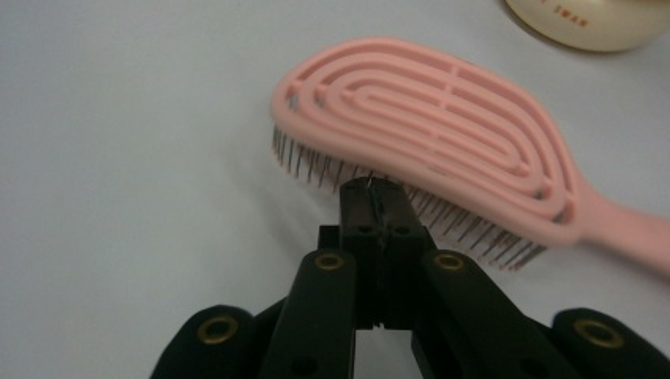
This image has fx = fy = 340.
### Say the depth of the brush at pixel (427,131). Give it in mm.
about 108mm

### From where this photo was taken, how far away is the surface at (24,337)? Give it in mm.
about 106mm

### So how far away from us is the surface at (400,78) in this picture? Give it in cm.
about 12.4cm

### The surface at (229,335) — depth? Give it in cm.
about 5.5cm

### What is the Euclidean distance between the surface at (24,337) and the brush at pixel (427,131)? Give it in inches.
about 5.5in

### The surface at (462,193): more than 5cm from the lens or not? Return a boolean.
true

